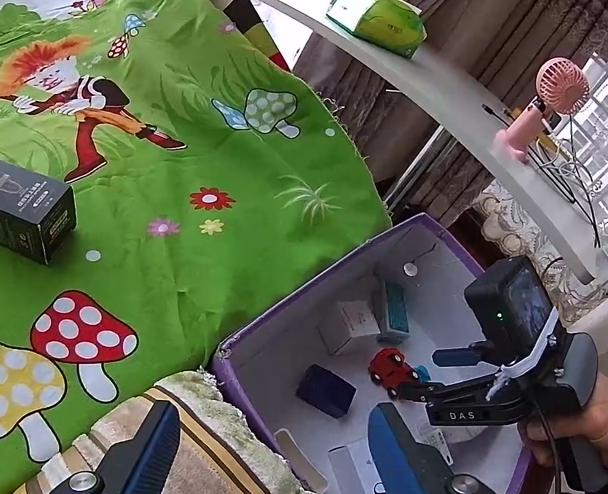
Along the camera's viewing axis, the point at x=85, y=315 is 8 in out.
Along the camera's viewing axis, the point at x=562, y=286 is 51 in out.
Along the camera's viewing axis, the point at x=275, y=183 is 13 in out.
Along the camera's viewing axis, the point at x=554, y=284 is 52 in out.
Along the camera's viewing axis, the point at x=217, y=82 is 15 in out.
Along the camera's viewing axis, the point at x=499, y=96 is 46 in out.
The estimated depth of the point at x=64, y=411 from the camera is 6 in.
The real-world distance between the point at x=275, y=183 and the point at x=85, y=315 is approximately 8 in.
